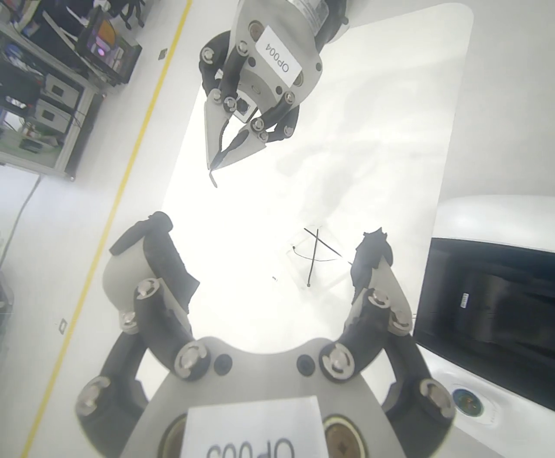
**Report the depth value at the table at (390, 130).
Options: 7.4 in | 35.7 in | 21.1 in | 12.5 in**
12.5 in

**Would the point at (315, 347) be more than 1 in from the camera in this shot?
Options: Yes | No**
Yes

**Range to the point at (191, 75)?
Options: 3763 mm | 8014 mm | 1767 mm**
1767 mm

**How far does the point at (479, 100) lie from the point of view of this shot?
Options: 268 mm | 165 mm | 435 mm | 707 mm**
707 mm

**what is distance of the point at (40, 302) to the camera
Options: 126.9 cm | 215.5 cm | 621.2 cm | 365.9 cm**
215.5 cm

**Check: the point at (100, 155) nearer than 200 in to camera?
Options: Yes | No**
Yes

